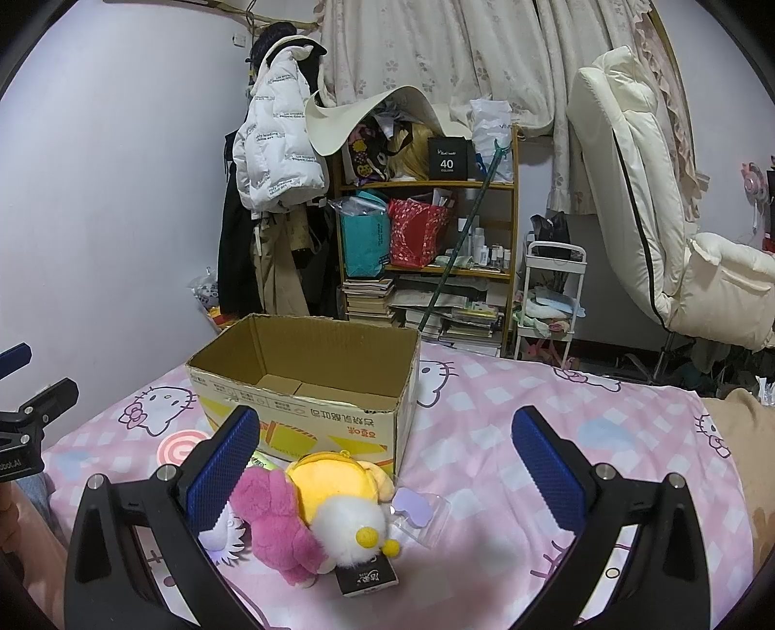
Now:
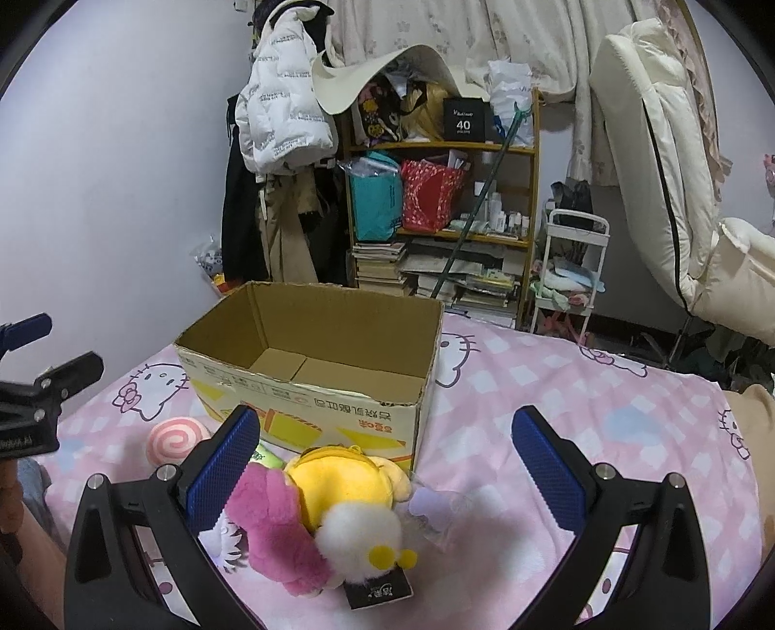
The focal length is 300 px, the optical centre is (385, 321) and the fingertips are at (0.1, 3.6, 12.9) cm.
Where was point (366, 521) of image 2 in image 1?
[354, 510]
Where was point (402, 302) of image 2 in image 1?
[385, 330]
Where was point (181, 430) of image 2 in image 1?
[189, 440]
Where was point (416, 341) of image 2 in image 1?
[396, 363]
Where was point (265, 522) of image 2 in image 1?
[267, 514]
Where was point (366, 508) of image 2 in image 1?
[355, 500]
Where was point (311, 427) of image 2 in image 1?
[307, 436]
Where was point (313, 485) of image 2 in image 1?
[308, 484]
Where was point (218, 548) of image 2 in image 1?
[223, 540]
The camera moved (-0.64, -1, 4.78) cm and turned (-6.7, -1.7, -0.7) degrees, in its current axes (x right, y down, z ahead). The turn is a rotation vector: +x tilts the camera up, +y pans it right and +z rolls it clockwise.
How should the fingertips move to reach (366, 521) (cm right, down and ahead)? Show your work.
Match in image 1: (354, 510)
Lens distortion: too large to triangulate
Depth ≈ 15.6 cm
Right of the camera ≈ -1.2 cm
Down from the camera ≈ 12.4 cm
Offset = (right, down, depth) - fingertips = (-1.2, 12.4, 15.6) - (0.1, 3.6, 12.9) = (-1.3, 8.8, 2.7) cm
Between the fingers? no
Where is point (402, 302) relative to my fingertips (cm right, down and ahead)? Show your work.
Match in image 1: (385, 330)
Lens distortion: small
Without the rotation = (385, 330) rotated by (6.7, 1.7, 0.7) degrees = (394, 295)
Disparity in x = 394 - 402 = -8 px, too small to triangulate
Depth ≈ 30.9 cm
Right of the camera = (x - centre x) × depth / focal length = (402 - 385) × 30.9 / 300 = 1.8 cm
Down from the camera = (y - centre y) × depth / focal length = (302 - 321) × 30.9 / 300 = -2.0 cm
Offset = (right, down, depth) - fingertips = (1.8, -2.0, 30.9) - (0.1, 3.6, 12.9) = (1.7, -5.6, 18.0) cm
Between the fingers? no
